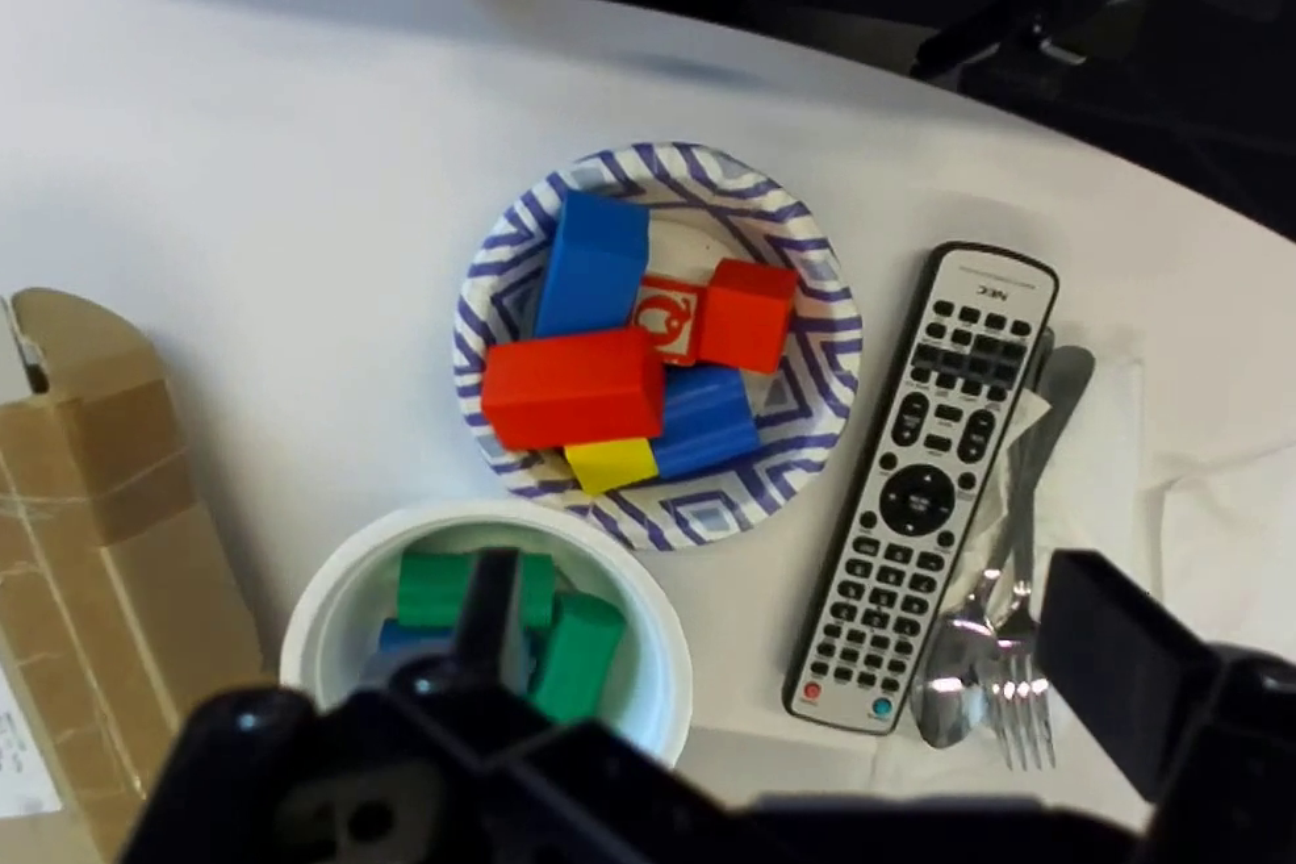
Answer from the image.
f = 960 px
If you measured the remote @ x=920, y=489 with a tape, what would you get along its longest side (meters)? Roughly is fine. Use a full sentence.
At full length, the remote @ x=920, y=489 measures close to 0.20 m.
Straight-line distance, the taped cardboard box @ x=49, y=552 to the white bowl @ x=485, y=522 (meters)? Roughly is fine. Use a full sentence.
The segment joining the taped cardboard box @ x=49, y=552 and the white bowl @ x=485, y=522 has a length of 0.15 m.
Confirm or deny: the remote @ x=920, y=489 is wider than 0.1 m.
No.
What distance separates the remote @ x=920, y=489 from the camera (meters)? Roughly is fine. Use a full sentence.
Measured from the camera, the remote @ x=920, y=489 is 0.39 m away.
